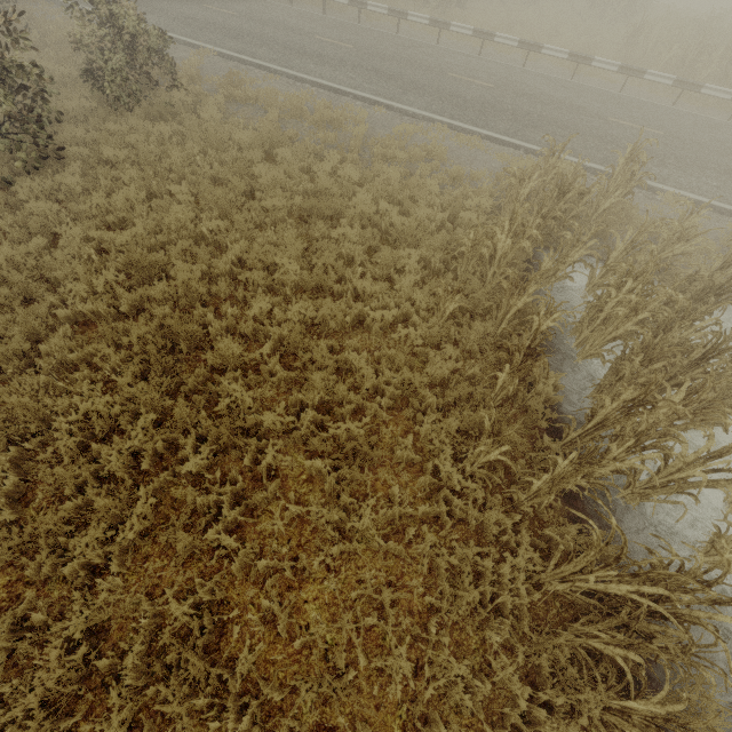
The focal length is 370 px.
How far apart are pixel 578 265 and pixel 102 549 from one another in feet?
32.6

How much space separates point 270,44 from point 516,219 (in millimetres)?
13962

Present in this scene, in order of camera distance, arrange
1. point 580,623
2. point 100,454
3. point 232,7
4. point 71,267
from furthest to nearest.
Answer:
1. point 232,7
2. point 71,267
3. point 100,454
4. point 580,623

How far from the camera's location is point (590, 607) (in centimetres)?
385

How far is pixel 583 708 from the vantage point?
11.2 feet

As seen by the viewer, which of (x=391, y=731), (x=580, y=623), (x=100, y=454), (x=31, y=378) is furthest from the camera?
(x=31, y=378)

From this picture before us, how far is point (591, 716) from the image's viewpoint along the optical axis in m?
3.55

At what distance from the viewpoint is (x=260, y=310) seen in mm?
6125

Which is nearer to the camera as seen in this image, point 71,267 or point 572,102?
point 71,267

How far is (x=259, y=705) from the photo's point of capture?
11.8 ft

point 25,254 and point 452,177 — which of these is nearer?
point 25,254

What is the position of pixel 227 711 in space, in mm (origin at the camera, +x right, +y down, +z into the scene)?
(-1359, 3384, 3580)

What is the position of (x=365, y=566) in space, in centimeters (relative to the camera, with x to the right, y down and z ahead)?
(-1, 242, 441)

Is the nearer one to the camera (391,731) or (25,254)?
(391,731)

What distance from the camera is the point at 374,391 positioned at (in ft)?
19.2

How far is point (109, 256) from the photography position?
22.0ft

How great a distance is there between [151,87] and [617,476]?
1514 cm

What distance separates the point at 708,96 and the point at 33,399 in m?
24.1

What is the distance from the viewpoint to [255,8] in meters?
16.6

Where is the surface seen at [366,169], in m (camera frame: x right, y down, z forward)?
(0.02, -5.24, 9.77)

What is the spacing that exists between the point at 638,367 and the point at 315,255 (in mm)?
5790

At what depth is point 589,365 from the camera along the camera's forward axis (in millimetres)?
6723

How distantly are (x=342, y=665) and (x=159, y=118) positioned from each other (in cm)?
1279
